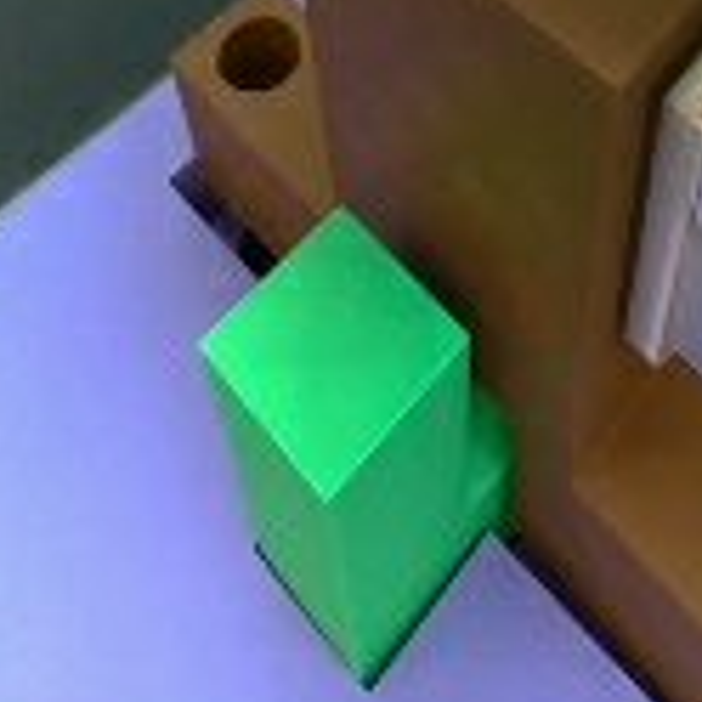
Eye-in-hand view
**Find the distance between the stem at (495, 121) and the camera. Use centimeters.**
About 11.8 cm.

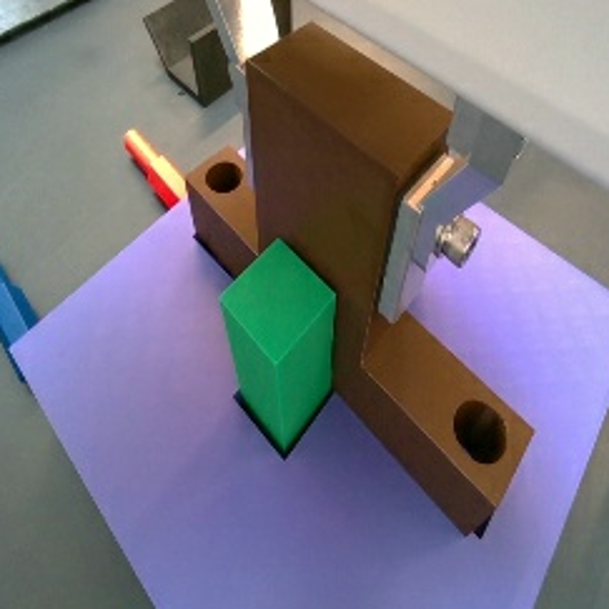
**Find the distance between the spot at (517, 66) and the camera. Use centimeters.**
About 6.2 cm.

